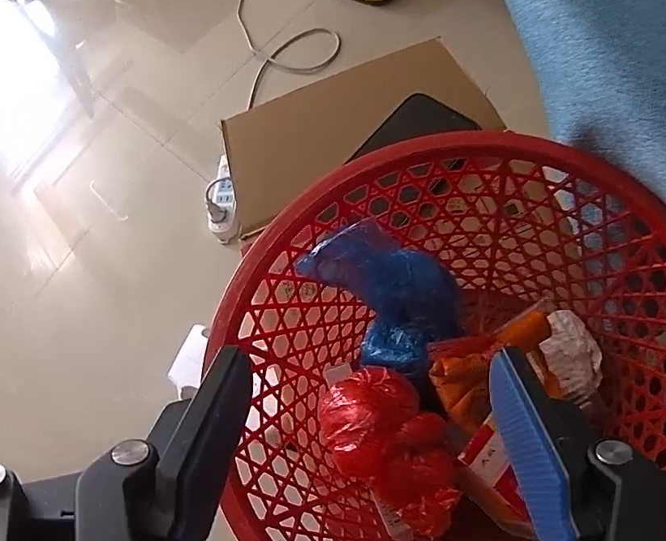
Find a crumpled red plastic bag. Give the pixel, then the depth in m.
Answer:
(393, 435), 0.215 m

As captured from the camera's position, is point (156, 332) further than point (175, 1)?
No

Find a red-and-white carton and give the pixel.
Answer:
(491, 463)

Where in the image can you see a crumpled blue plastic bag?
(393, 297)

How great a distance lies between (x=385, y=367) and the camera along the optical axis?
10.08 inches

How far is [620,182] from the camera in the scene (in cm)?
19.9

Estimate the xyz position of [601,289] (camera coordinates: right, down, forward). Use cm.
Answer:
(15.2, 1.4, 25.4)

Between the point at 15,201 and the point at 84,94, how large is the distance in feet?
1.146

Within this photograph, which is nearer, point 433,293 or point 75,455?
point 433,293

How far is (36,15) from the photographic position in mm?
1487

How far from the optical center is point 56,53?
4.351ft

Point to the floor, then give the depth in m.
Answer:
(61, 256), 0.998 m

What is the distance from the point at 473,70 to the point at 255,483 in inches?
35.56

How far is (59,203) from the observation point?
1.060 metres

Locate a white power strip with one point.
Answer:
[221,208]

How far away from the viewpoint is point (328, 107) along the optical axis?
413 mm

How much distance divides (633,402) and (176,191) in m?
0.913

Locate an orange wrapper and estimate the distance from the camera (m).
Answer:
(466,370), 0.233 m

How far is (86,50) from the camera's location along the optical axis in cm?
127.7

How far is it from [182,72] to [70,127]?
35.3cm

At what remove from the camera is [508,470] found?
0.722 ft

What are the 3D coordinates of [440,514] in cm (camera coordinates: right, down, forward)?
(4.9, 11.8, 21.4)

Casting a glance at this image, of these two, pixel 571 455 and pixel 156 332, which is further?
pixel 156 332
